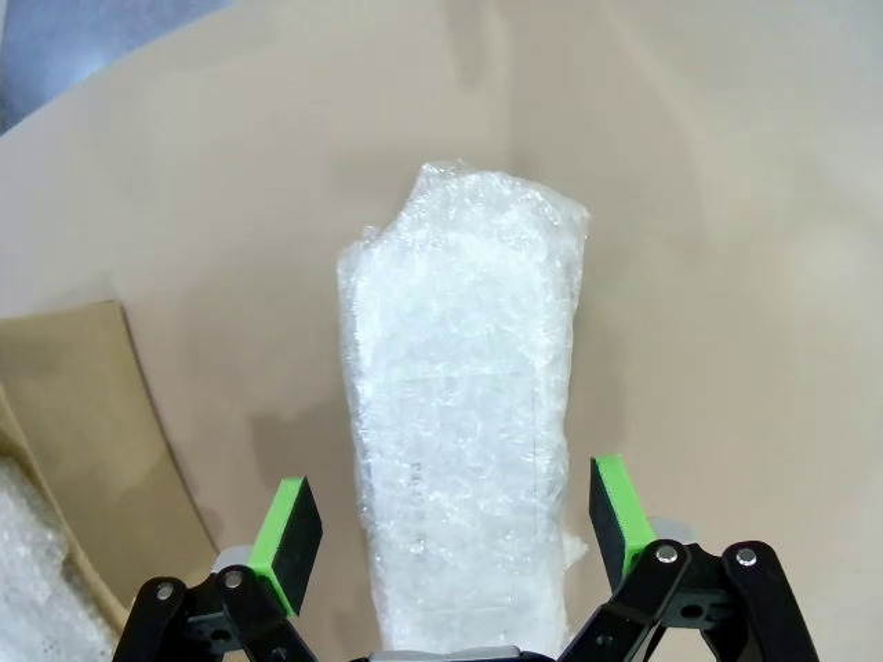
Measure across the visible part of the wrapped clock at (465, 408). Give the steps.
True span ≈ 5.5 cm
Opposite edges: (349, 403), (564, 414)
Apparent span = √((564 - 349)² + (414 - 403)²) = 215 px
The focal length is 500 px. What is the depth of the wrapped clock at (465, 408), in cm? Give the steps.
Depth = focal length · true span / apparent span = 500 · 5.5 / 215 = 12.8 cm
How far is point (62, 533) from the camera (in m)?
0.200
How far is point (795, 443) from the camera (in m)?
0.205
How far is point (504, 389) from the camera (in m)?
0.120
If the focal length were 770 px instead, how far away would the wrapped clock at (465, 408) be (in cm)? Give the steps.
Depth = focal length · true span / apparent span = 770 · 5.5 / 215 = 19.7 cm
